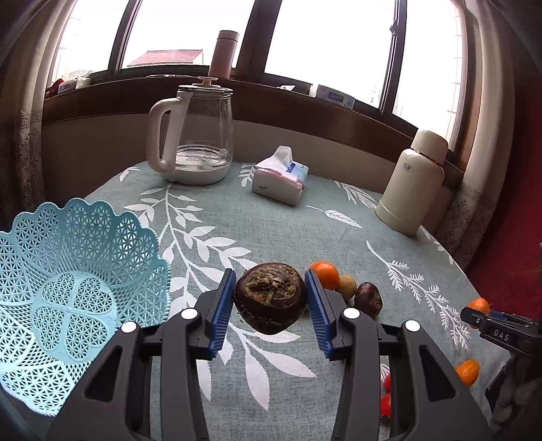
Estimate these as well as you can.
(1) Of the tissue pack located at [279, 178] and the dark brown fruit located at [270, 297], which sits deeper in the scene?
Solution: The tissue pack.
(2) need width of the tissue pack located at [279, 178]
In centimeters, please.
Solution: Roughly 9.7 cm.
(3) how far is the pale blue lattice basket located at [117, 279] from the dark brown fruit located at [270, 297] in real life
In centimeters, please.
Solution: Roughly 16.5 cm.
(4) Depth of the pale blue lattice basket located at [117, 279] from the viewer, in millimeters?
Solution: Roughly 162 mm.
